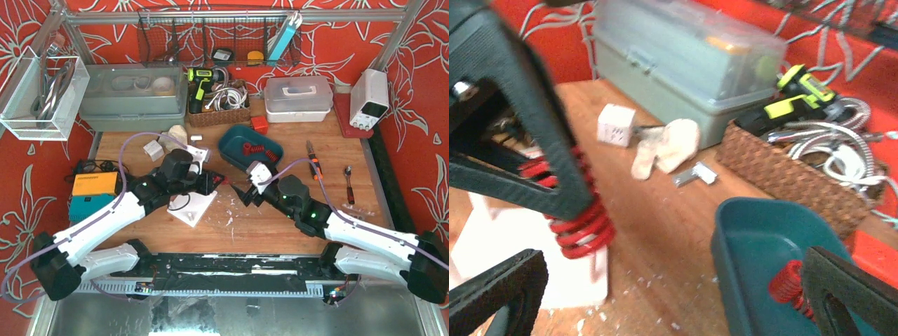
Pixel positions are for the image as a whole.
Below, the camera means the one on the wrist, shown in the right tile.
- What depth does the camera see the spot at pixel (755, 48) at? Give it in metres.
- Close to 0.463 metres.
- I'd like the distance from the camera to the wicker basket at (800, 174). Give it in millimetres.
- 430 millimetres from the camera.
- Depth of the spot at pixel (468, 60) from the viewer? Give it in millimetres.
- Looks like 88 millimetres.
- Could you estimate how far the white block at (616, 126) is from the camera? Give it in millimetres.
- It's about 476 millimetres away.
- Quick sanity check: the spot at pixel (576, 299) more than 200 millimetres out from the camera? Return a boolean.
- True
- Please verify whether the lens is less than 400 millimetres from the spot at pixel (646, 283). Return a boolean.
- True
